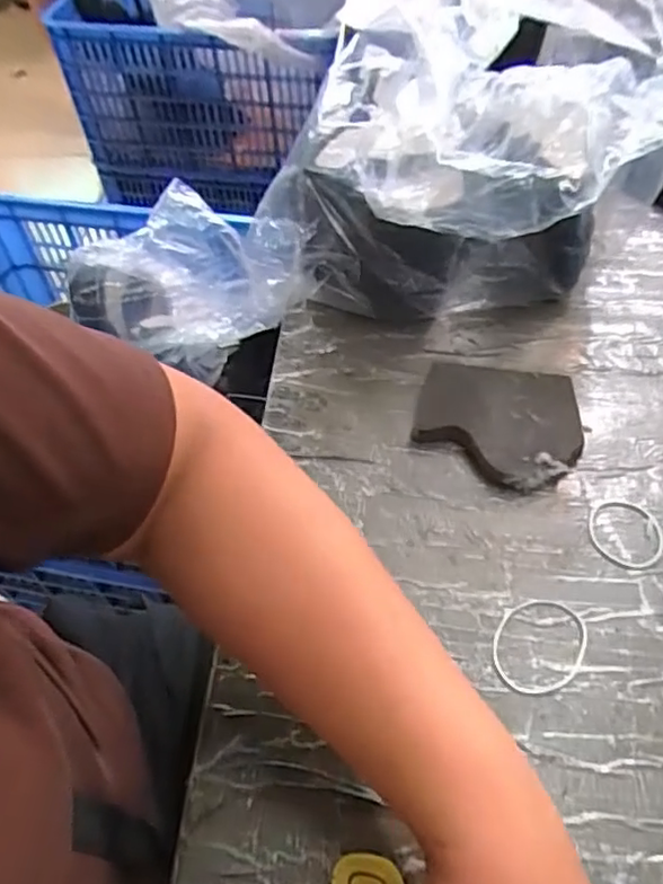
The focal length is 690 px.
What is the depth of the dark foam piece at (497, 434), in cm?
47.4
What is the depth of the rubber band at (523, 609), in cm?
39.1
